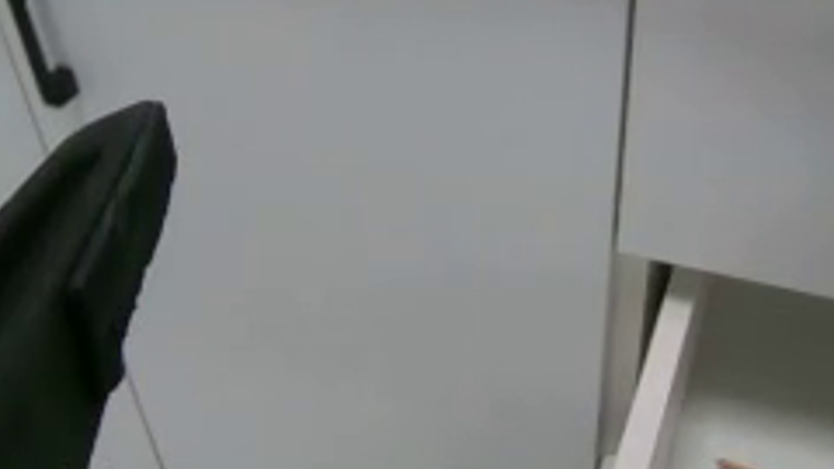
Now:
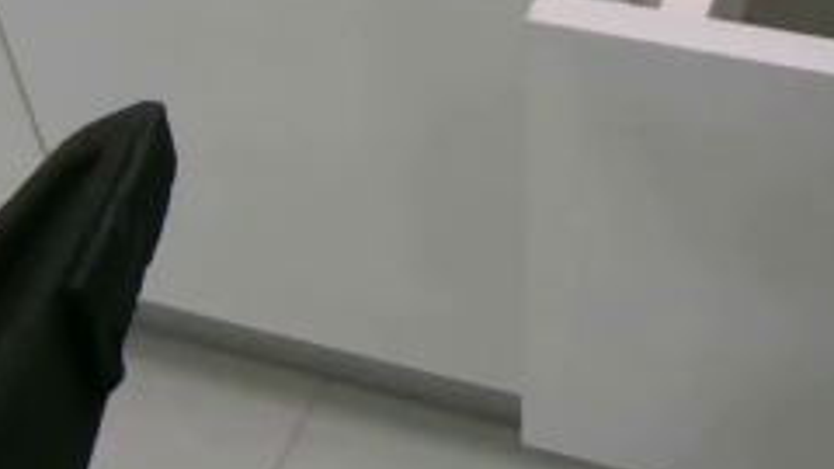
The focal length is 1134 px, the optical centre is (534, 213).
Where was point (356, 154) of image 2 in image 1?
[392, 438]
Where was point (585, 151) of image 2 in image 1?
out of view
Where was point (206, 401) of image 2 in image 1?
out of view
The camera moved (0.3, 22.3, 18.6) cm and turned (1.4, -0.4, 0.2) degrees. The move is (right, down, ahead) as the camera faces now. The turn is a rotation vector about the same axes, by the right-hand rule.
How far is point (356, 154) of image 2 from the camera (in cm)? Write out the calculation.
Same point in image 1: (392, 438)
Lens distortion: small
Without the rotation = (392, 438) rotated by (-1.4, 0.4, -0.2) degrees = (400, 467)
Disparity in y = 467 - 154 = 313 px
Pixels from centre = 467 - 213 = 254 px
Depth = (focal length * move down - pixels from centre * move ahead) / disparity = (1134 * 22.3 - 254 * 18.6) / 313 = (25288.2 - 4724.4) / 313 = 20563.8 / 313 = 65.7 cm
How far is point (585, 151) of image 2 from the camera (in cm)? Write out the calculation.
Same point in image 1: out of view, so can't triangulate
Depth ~ 36.9 cm
